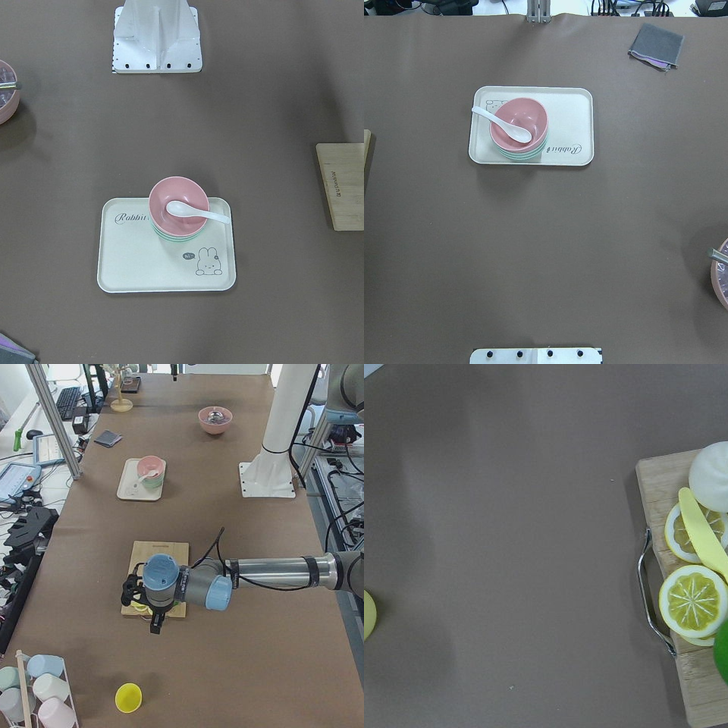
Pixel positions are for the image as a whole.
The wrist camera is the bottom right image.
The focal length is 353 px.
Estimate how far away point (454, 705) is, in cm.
30.9
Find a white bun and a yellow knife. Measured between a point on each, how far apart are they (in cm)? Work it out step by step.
White bun: at (723, 477), depth: about 28.1 cm
Yellow knife: at (717, 561), depth: about 30.3 cm
Offset across the image: about 6.8 cm
Depth offset = 30.3 - 28.1 = 2.2 cm
Straight-line distance = sqrt(offset across the image^2 + depth offset^2) = sqrt(6.8^2 + 2.2^2) = 7.1 cm
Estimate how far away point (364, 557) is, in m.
0.32
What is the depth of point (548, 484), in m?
0.33
